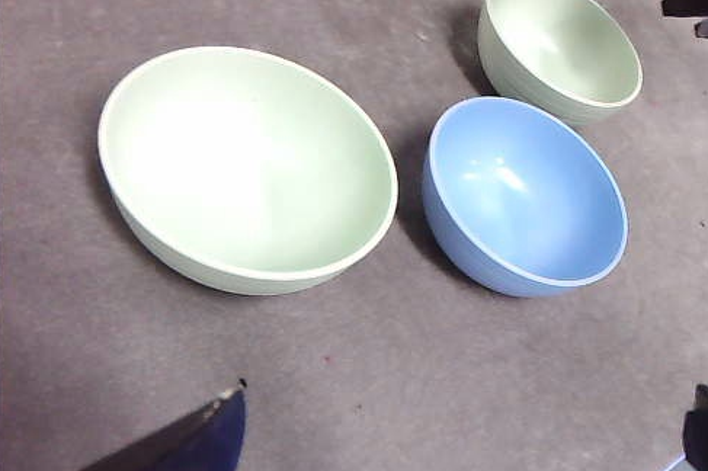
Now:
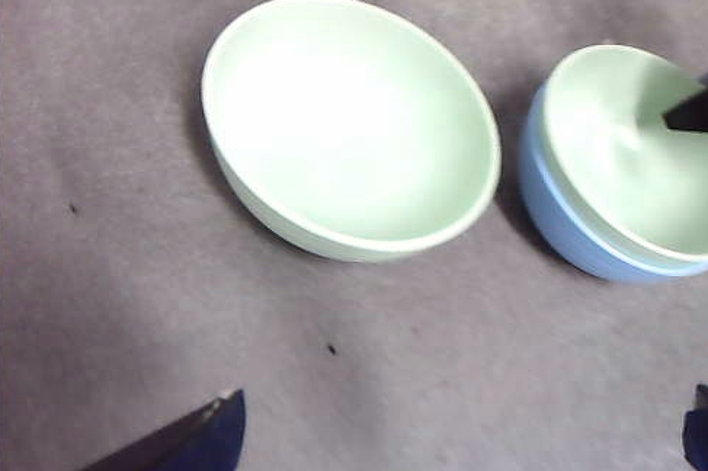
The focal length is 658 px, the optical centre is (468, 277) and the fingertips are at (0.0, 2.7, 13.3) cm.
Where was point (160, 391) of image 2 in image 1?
[68, 436]
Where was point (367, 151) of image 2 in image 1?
[273, 190]
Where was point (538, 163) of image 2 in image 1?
[442, 196]
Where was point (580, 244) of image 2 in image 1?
[487, 267]
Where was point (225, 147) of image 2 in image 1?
[124, 194]
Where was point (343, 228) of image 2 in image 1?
[251, 264]
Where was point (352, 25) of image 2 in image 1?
[248, 72]
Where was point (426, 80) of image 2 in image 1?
[325, 120]
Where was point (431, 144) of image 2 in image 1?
[334, 179]
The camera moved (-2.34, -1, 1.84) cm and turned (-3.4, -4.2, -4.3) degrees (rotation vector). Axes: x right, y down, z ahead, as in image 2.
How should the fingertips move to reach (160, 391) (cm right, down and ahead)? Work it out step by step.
Match in image 1: (68, 436)
Lens distortion: small
With the camera's turn undone = (68, 436) rotated by (3.4, 4.2, 4.3) degrees = (127, 363)
Parallax in x = 127 - 160 = -33 px
Pixels from centre = 127 - 468 = -341 px
Depth = (focal length * move right - pixels from centre * move ahead) / parallax = (658 * (-2.34) - (-341) * 1.84) / (-33) = (-1539.72 - (-627.44)) / (-33) = -912.28 / (-33) = 27.6 cm
Right of the camera = (x - centre x) * depth / focal length = (160 - 468) * 27.6 / 658 = -12.9 cm
Down from the camera = (y - centre y) * depth / focal length = (391 - 277) * 27.6 / 658 = 4.8 cm
Offset = (right, down, depth) - fingertips = (-12.9, 4.8, 27.6) - (0.0, 2.7, 13.3) = (-12.9, 2.1, 14.3) cm
If I closed now, would that point be between the fingertips? no
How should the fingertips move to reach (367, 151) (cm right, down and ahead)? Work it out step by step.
Match in image 1: (273, 190)
Lens distortion: small
With the camera's turn undone = (273, 190) rotated by (3.4, 4.2, 4.3) degrees = (331, 139)
Parallax in x = 331 - 367 = -36 px
Pixels from centre = 331 - 468 = -137 px
Depth = (focal length * move right - pixels from centre * move ahead) / parallax = (658 * (-2.34) - (-137) * 1.84) / (-36) = (-1539.72 - (-252.08)) / (-36) = -1287.64 / (-36) = 35.8 cm
Right of the camera = (x - centre x) * depth / focal length = (367 - 468) * 35.8 / 658 = -5.5 cm
Down from the camera = (y - centre y) * depth / focal length = (151 - 277) * 35.8 / 658 = -6.9 cm
Offset = (right, down, depth) - fingertips = (-5.5, -6.9, 35.8) - (0.0, 2.7, 13.3) = (-5.5, -9.6, 22.5) cm
If I closed now, would that point be between the fingertips? no
